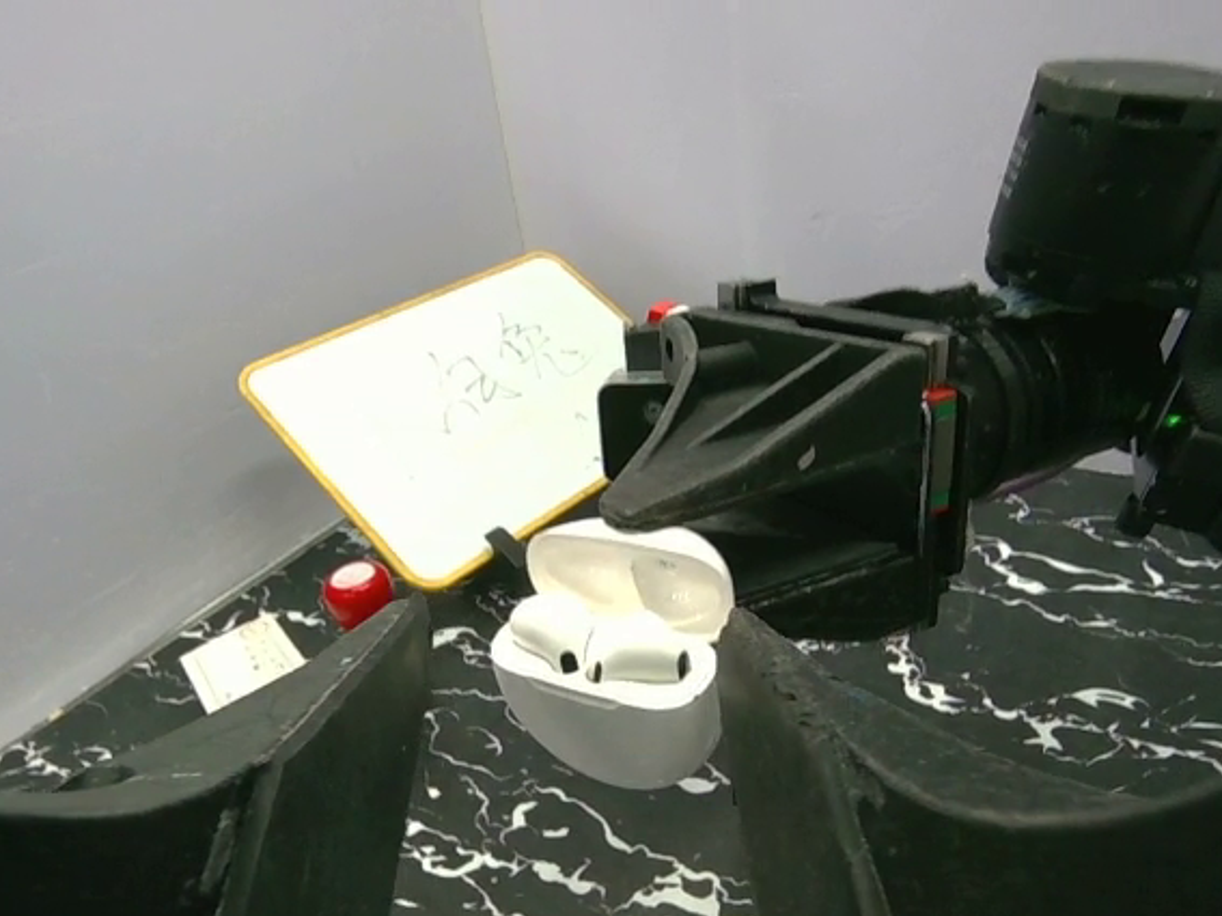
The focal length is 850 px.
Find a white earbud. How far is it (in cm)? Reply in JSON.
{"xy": [634, 647], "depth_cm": 16.0}
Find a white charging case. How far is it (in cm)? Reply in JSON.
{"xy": [630, 733], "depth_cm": 15.8}
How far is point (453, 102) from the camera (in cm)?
71.1
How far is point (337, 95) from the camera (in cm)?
62.4
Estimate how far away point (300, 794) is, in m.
0.089
